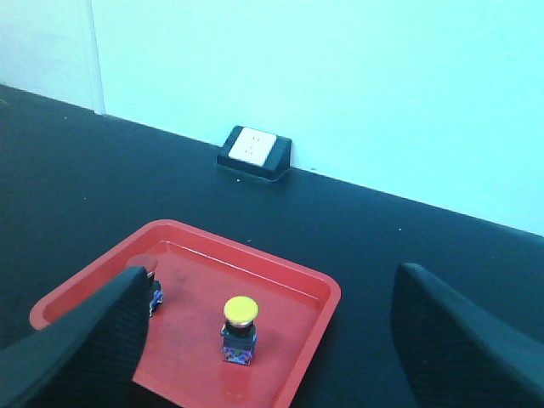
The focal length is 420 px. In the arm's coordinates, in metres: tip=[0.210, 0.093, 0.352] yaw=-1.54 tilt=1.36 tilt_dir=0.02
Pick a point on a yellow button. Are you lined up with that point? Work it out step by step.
Yellow button: at (240, 309)
Spot straight below the gripper: below the image
Error right in the image ~ -0.011 m
Error up in the image ~ 0.238 m
Image right, in the arm's axes = (cos(yaw), sin(yaw)) = (cos(-1.54), sin(-1.54)) = (0.031, -1.000)
Image up, in the arm's axes = (-sin(yaw), cos(yaw)) = (1.000, 0.031)
Move = error right * image right + error up * image up = -0.011 * (0.031, -1.000) + 0.238 * (1.000, 0.031) = (0.238, 0.018) m
Target = tip + move = (0.210, 0.093) + (0.238, 0.018) = (0.448, 0.111) m
Length of the move = sqrt(0.238**2 + 0.018**2) = 0.239 m
Lined up (within 0.02 m)? 0.239 >= 0.02, so no
